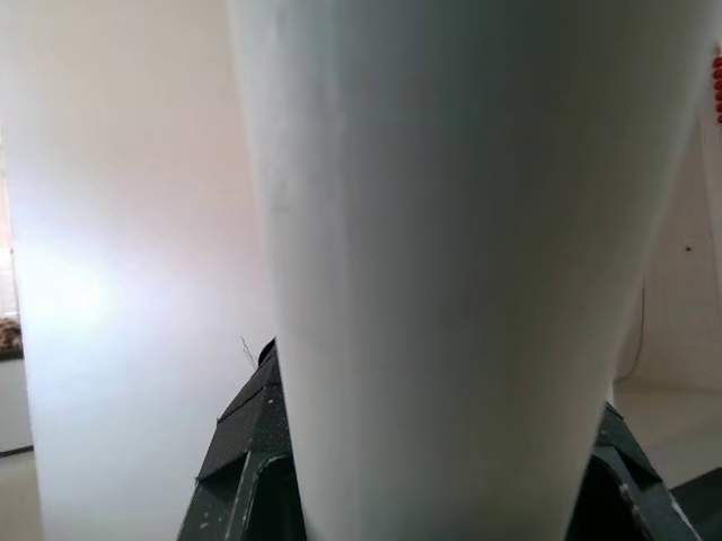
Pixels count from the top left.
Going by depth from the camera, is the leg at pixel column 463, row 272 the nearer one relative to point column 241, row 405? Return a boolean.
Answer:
True
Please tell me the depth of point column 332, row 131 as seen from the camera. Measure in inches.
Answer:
1.9 in
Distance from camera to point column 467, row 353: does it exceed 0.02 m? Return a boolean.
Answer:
True
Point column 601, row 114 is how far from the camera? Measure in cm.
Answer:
4.6 cm
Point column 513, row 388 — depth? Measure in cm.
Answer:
5.7 cm
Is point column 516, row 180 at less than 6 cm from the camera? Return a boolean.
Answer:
True
